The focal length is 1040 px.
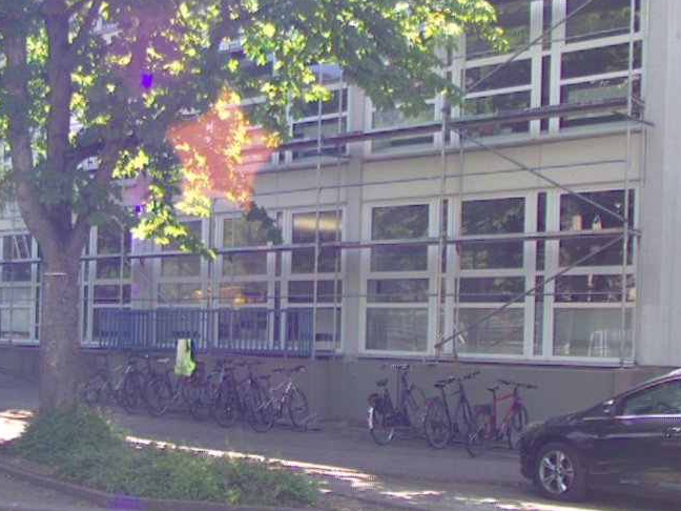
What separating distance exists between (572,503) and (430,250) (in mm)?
9422

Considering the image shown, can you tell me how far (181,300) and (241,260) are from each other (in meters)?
3.09

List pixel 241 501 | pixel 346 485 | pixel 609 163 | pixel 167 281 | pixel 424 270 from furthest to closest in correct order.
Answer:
pixel 167 281 → pixel 424 270 → pixel 609 163 → pixel 346 485 → pixel 241 501

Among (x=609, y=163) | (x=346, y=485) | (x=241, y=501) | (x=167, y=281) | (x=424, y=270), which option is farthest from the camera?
(x=167, y=281)

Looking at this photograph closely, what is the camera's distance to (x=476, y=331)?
19966mm

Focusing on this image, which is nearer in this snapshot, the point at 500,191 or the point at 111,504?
the point at 111,504

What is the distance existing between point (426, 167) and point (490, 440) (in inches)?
230

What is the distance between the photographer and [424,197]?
20.4 meters

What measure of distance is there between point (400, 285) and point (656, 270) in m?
5.55

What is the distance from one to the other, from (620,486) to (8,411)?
10.5 metres

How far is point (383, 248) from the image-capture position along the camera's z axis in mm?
21374

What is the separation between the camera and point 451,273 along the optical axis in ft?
65.5

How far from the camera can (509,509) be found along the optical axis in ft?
33.6

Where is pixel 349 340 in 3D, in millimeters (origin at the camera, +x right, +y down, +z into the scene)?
(131, 1607, 20838)

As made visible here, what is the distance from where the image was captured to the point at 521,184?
19.4 m

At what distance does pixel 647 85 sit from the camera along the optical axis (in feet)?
60.1

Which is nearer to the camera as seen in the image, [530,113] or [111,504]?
[111,504]

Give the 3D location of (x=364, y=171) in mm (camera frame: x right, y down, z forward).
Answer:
(381, -1543, 20995)

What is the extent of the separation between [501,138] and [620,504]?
947 centimetres

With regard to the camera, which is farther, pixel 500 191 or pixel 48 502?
pixel 500 191

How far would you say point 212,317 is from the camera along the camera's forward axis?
2263cm

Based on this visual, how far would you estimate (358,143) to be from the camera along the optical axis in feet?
69.2

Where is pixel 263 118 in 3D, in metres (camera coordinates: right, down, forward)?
(-1.19, -1.97, 15.85)
